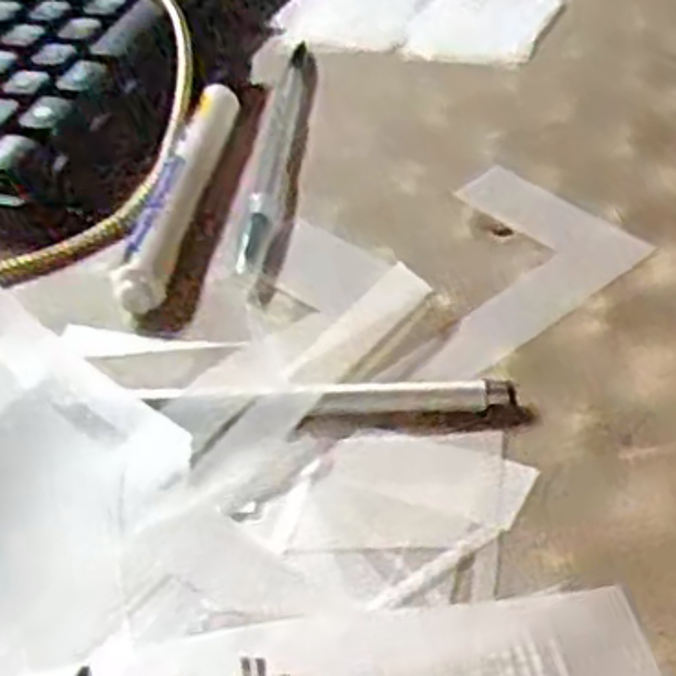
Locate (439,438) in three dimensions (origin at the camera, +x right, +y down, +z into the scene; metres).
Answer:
(0.026, 0.025, 0.255)

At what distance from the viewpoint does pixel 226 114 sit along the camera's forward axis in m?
0.392

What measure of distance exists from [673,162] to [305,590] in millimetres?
191

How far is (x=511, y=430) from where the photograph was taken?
25.2 cm

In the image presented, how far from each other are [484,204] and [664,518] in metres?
0.140

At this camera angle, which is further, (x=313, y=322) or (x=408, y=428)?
(x=313, y=322)

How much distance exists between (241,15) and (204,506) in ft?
0.889

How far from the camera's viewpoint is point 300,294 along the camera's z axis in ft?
1.022

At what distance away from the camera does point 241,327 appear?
30.7 centimetres

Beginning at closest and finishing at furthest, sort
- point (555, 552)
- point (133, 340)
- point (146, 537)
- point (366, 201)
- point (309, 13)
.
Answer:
point (555, 552) < point (146, 537) < point (133, 340) < point (366, 201) < point (309, 13)

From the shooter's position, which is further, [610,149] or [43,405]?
[610,149]

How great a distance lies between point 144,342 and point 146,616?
0.100m

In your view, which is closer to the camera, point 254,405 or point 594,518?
point 594,518

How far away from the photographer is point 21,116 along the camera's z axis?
376 millimetres

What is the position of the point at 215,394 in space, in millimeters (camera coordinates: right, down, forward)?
(-31, 15, 275)

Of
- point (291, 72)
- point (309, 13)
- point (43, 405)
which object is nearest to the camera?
point (43, 405)

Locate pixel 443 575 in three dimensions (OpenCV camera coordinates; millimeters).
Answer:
(24, 53, 223)

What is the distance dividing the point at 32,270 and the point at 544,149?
0.568 ft

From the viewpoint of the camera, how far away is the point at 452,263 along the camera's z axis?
0.312 meters

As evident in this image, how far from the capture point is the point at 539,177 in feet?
1.109

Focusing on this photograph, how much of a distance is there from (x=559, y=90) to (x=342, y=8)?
0.122 metres

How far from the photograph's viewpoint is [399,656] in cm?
19.6

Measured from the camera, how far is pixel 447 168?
0.351m
